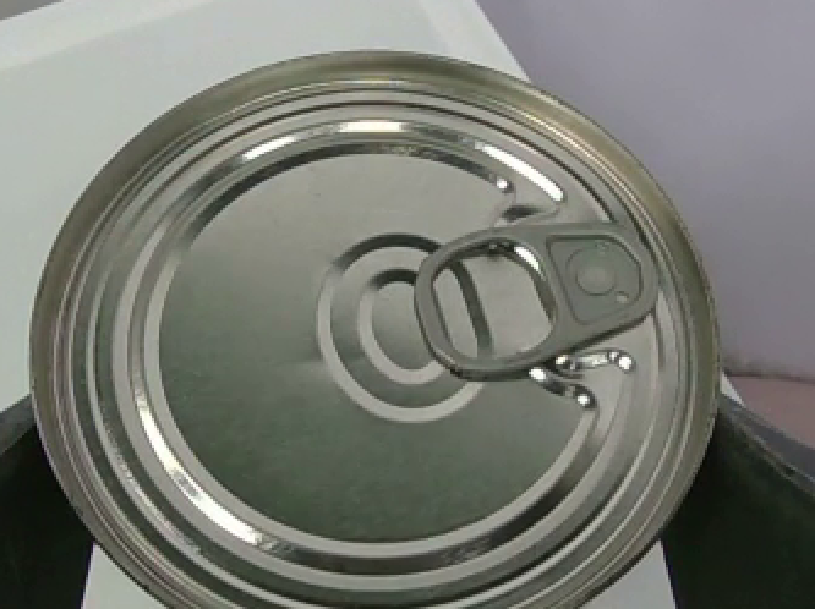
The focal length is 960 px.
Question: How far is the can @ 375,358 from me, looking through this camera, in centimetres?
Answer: Looking through the camera, the can @ 375,358 is about 11.6 centimetres away.

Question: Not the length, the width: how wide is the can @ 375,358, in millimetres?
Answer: The can @ 375,358 is roughly 78 millimetres across.

